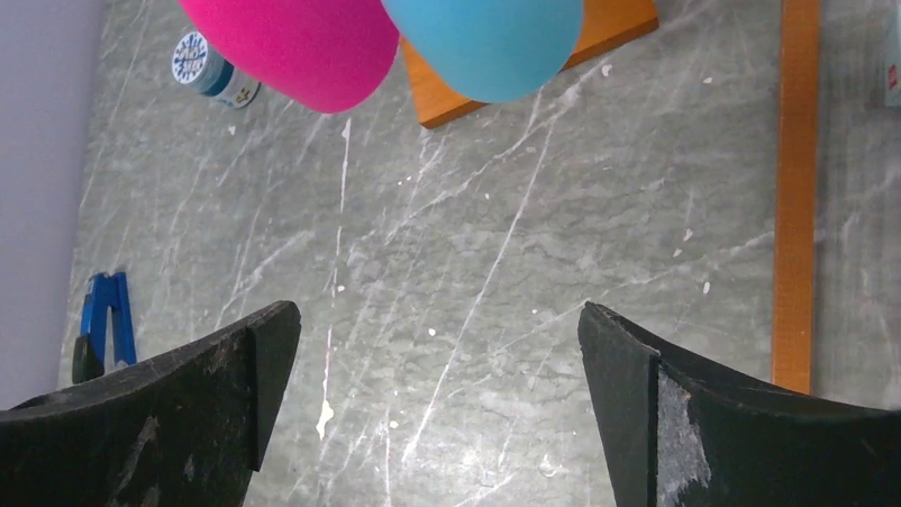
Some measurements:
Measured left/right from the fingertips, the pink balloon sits 65 mm to the left.
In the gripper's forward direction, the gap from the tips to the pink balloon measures 141 mm.
